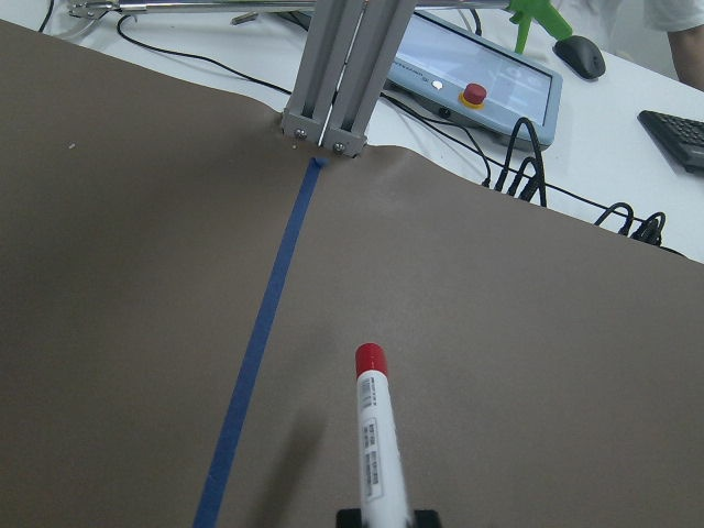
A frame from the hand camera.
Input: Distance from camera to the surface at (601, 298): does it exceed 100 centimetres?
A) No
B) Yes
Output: A
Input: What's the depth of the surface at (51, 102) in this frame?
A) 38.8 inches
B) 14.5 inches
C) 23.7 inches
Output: B
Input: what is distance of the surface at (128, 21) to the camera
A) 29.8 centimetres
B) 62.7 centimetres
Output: B
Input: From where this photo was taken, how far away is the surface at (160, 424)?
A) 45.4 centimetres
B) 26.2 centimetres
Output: B
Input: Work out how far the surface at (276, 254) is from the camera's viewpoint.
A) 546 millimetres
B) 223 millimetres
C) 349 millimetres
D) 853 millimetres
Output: C
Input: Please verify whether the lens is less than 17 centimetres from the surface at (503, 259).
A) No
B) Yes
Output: A
